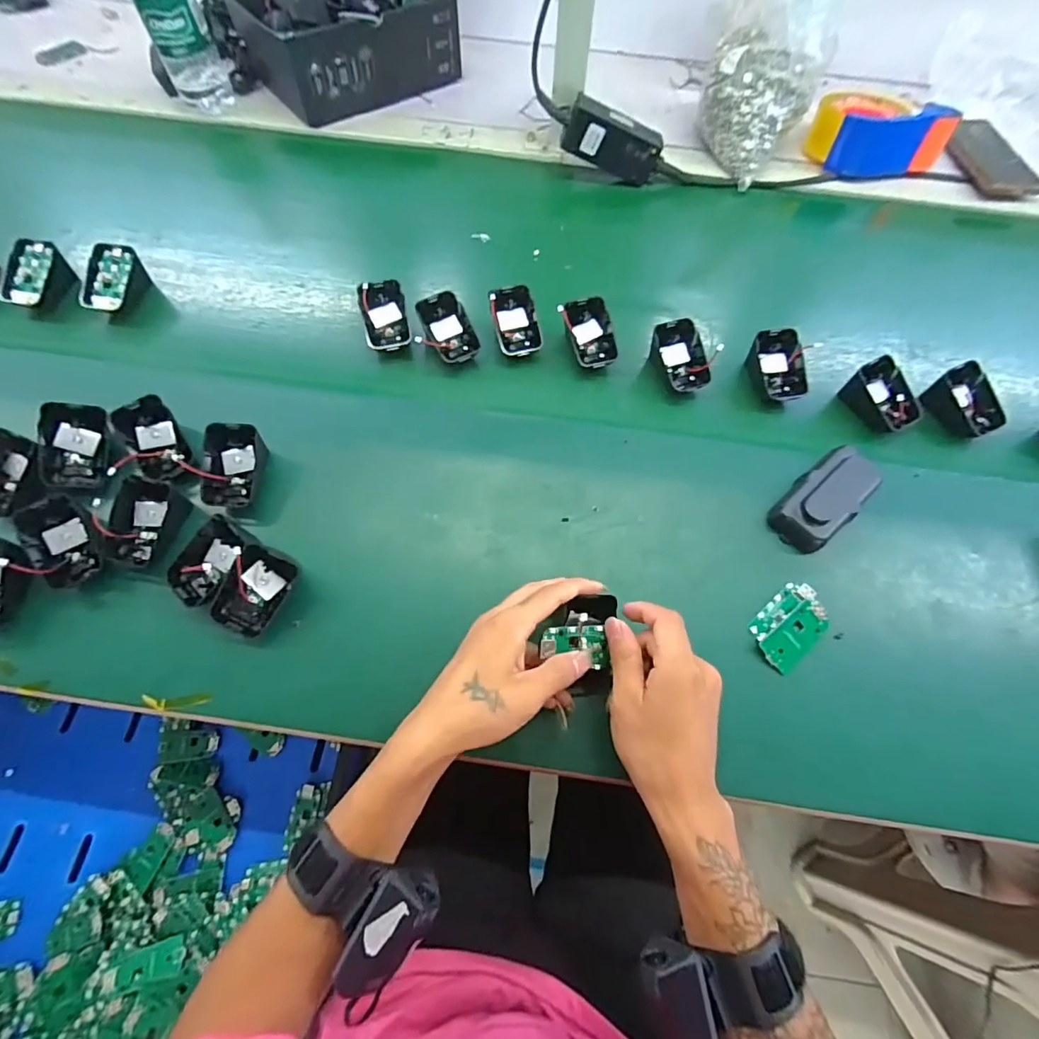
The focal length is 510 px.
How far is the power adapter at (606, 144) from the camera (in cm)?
59.7
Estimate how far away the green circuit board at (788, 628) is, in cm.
40.6
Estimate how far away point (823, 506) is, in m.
0.42
